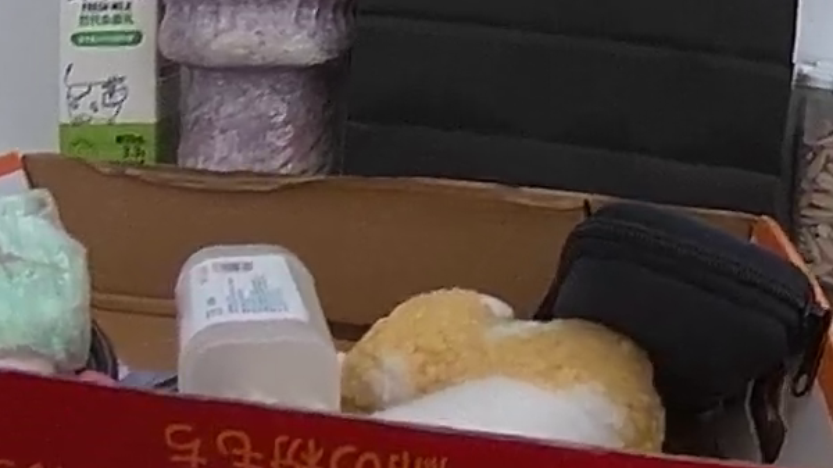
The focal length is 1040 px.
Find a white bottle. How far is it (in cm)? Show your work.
Location: (253, 324)
Edge pixels: (178, 329), (328, 329)
Span in the image = 328 - 178 = 150 px
Real span ≈ 4.0 cm
Distance from the camera = focal length · real span / span in the image = 1040 · 4.0 / 150 = 27.7 cm
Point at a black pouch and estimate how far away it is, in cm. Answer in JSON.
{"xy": [685, 290], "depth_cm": 26.5}
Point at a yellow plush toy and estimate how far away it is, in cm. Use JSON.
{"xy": [504, 358], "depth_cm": 27.8}
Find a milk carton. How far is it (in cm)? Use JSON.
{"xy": [114, 11], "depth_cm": 62.9}
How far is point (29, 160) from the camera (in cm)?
42.9
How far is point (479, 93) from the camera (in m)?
0.577
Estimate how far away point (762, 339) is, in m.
0.265
